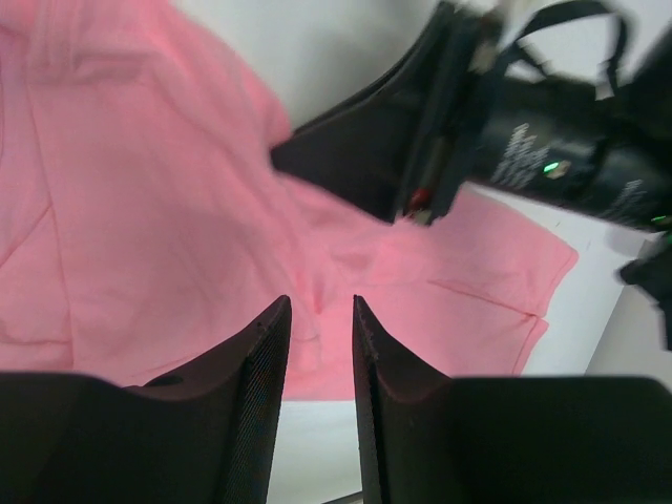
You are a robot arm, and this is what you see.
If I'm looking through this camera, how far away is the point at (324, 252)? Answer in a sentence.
Measured from the camera, the point at (324, 252) is 299 mm away.

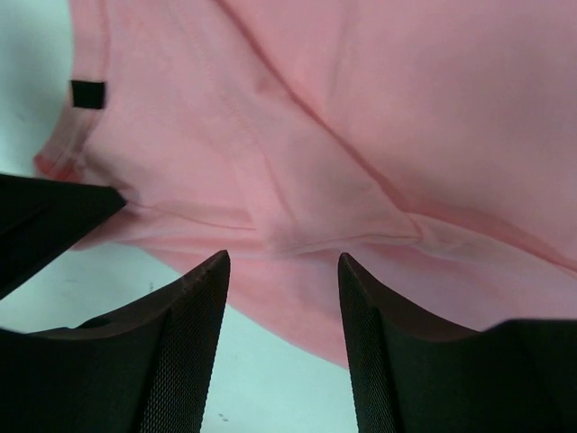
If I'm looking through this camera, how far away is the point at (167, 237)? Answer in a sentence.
Measured from the camera, the point at (167, 237) is 224 mm away.

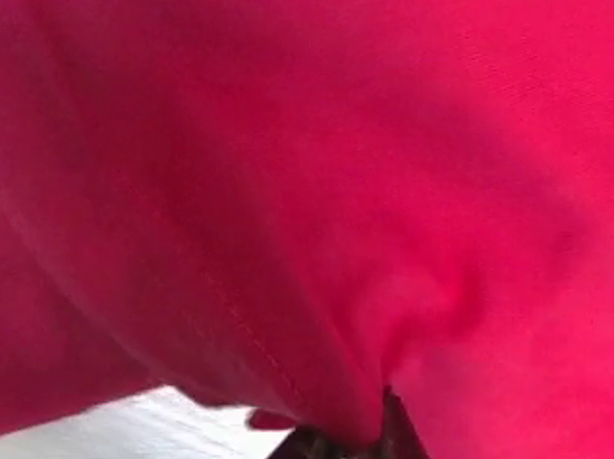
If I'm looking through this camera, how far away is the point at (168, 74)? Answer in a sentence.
Measured from the camera, the point at (168, 74) is 131 mm away.

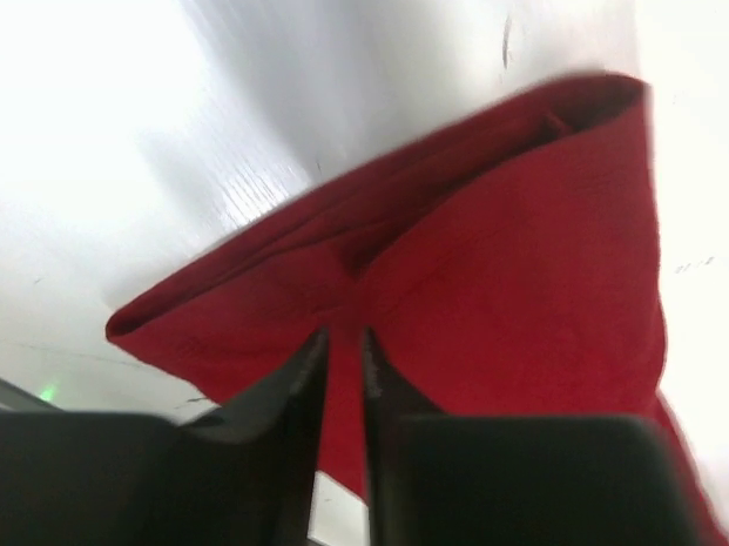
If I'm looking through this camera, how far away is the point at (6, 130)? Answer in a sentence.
Measured from the camera, the point at (6, 130) is 137 mm away.

